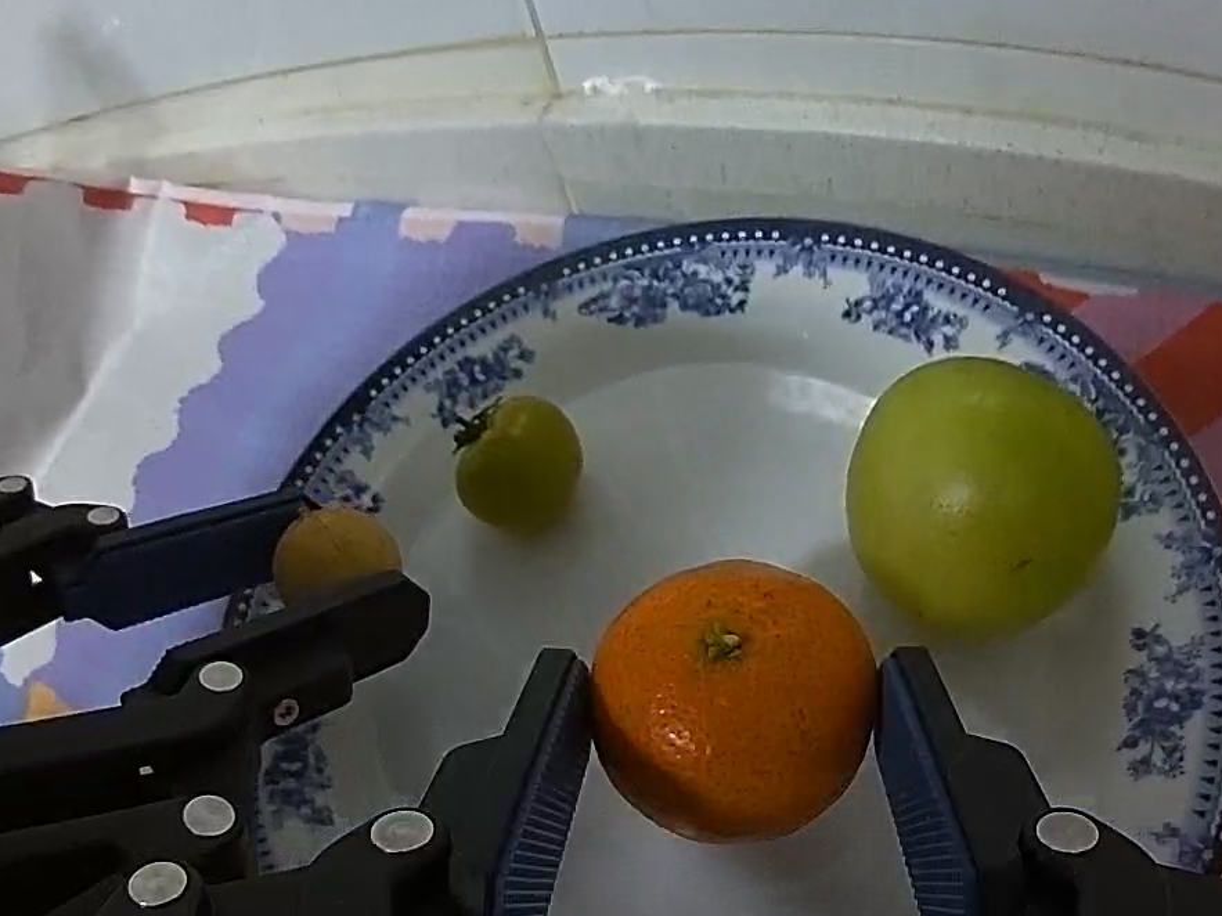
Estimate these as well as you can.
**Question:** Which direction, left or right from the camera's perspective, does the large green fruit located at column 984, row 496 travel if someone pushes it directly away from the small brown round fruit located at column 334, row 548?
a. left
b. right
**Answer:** b.

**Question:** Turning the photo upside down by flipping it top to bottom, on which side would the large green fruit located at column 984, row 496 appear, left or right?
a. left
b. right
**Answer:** b.

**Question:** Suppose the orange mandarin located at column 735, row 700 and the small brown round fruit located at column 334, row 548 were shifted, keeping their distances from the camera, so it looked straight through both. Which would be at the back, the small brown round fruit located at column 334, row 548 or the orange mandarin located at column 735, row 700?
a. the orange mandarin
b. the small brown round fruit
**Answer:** b.

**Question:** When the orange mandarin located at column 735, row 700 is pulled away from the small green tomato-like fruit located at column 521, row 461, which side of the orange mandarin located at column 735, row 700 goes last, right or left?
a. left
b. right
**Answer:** a.

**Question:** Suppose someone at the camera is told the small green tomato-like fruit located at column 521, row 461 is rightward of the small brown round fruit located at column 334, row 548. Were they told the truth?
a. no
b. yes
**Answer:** b.

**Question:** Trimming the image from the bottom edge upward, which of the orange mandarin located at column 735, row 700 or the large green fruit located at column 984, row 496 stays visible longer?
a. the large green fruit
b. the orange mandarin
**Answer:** a.

